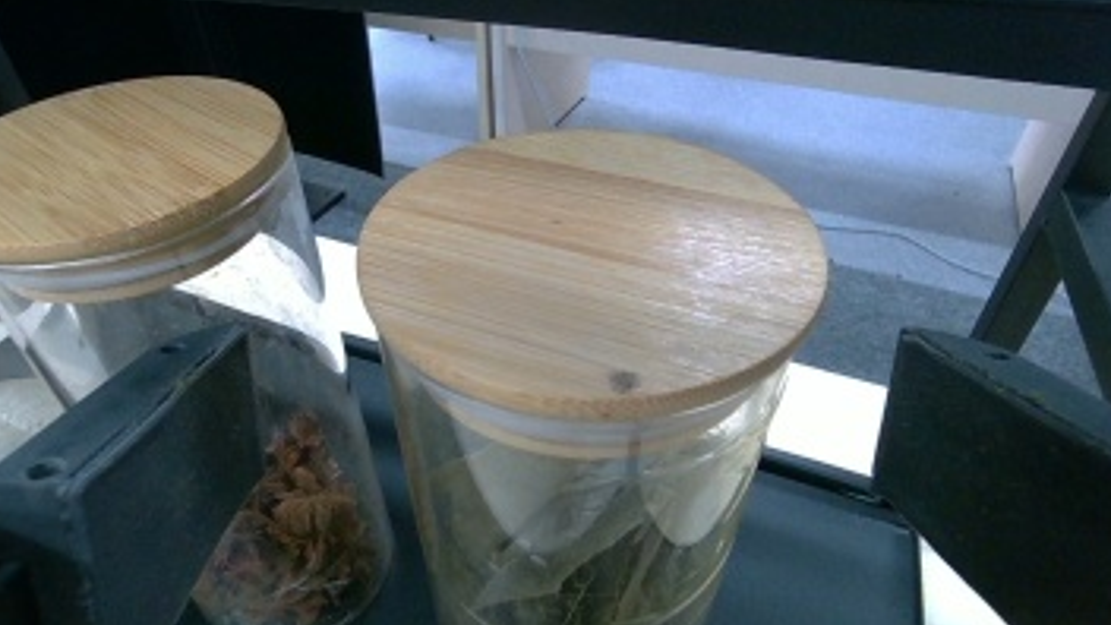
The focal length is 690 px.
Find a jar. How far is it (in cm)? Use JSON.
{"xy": [115, 206], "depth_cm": 11.8}
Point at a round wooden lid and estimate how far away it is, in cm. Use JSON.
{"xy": [591, 266], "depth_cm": 9.5}
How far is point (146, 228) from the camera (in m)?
0.115
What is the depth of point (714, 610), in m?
0.217
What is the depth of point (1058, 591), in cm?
6.8
